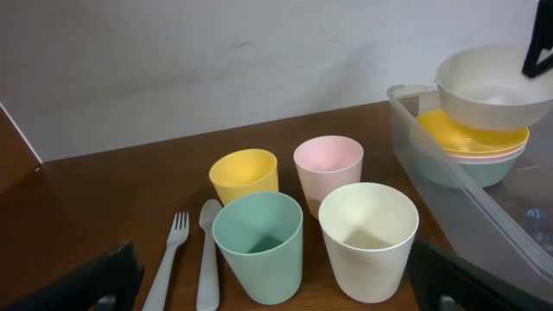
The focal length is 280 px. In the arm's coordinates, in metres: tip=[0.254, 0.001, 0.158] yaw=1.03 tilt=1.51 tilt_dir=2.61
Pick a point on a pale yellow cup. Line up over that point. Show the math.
Pale yellow cup: at (243, 173)
Where the gripper would land: below the image
Offset right in the image ≈ -0.063 m
Offset up in the image ≈ 0.229 m
Image right, in the arm's axes = (cos(yaw), sin(yaw)) = (cos(1.03), sin(1.03)) = (0.515, 0.857)
Image up, in the arm's axes = (-sin(yaw), cos(yaw)) = (-0.857, 0.515)
Move = offset right * image right + offset up * image up = -0.063 * (0.515, 0.857) + 0.229 * (-0.857, 0.515) = (-0.229, 0.064) m
Target = tip + move = (0.254, 0.001) + (-0.229, 0.064) = (0.025, 0.065) m
Length of the move = sqrt((-0.229)^2 + 0.064^2) = 0.238 m
Lined up already (within 0.02 m)? 0.238 >= 0.02, so no
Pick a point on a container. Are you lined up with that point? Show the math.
Container: at (496, 225)
Where the gripper would land: below the image
Offset right in the image ≈ 0.138 m
Offset up in the image ≈ 0.077 m
Image right, in the arm's axes = (cos(yaw), sin(yaw)) = (cos(1.03), sin(1.03)) = (0.515, 0.857)
Image up, in the arm's axes = (-sin(yaw), cos(yaw)) = (-0.857, 0.515)
Move = offset right * image right + offset up * image up = 0.138 * (0.515, 0.857) + 0.077 * (-0.857, 0.515) = (0.005, 0.158) m
Target = tip + move = (0.254, 0.001) + (0.005, 0.158) = (0.259, 0.159) m
Length of the move = sqrt(0.005^2 + 0.158^2) = 0.158 m
Lined up (within 0.02 m)? 0.158 >= 0.02, so no
